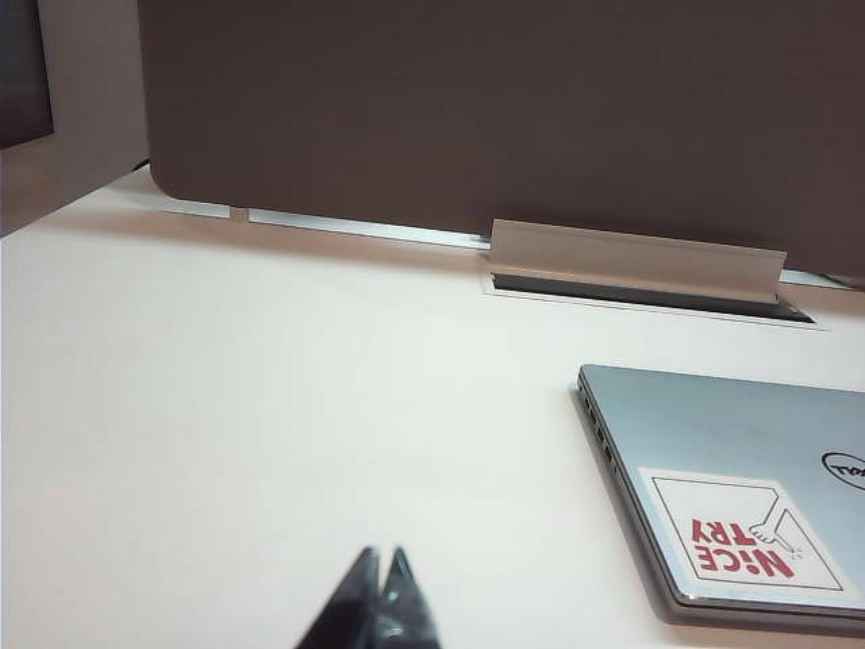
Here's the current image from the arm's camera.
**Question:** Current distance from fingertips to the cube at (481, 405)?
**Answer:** I'd need a view that shows the cube, and this one doesn't.

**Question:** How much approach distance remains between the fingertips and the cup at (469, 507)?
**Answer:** I can't tell, because I don't see any cup.

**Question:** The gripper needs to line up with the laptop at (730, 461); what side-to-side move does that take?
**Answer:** That's 19.3cm to the right.

